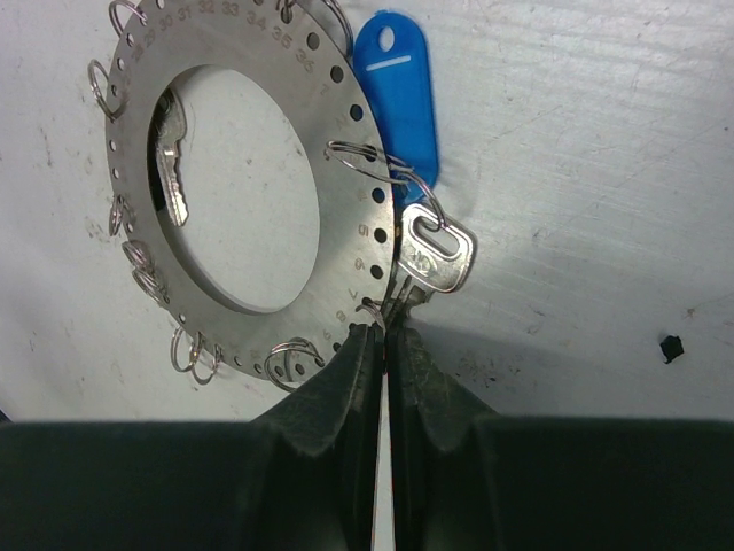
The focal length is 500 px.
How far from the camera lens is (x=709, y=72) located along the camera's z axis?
0.297ft

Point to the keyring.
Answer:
(257, 341)

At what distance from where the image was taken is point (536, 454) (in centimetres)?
3.2

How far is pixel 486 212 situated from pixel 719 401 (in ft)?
0.222

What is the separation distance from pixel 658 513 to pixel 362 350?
9.5 centimetres

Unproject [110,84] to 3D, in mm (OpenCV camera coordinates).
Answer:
(-102, -76, 203)

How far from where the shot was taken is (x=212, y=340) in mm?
207

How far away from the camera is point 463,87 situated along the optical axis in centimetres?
12.1

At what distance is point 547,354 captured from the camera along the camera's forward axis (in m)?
0.126

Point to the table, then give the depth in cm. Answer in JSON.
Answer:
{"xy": [658, 172], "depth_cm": 10.0}

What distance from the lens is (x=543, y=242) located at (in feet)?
0.390

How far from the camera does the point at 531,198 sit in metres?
0.118

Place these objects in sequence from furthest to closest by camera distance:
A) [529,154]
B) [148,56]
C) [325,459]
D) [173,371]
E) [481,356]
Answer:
[173,371]
[148,56]
[481,356]
[529,154]
[325,459]

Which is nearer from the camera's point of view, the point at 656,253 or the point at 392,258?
the point at 656,253

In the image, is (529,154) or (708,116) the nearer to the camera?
(708,116)

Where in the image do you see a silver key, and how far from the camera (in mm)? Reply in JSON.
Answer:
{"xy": [436, 255], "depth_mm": 138}

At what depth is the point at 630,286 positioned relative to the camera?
0.109 metres

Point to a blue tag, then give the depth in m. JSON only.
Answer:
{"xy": [400, 92], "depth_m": 0.128}

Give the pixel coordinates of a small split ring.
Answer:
[372,161]

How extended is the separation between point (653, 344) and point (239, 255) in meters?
0.140

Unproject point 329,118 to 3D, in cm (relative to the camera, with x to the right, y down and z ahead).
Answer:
(-1.0, -4.4, 14.2)

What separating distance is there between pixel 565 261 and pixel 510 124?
1.38 inches
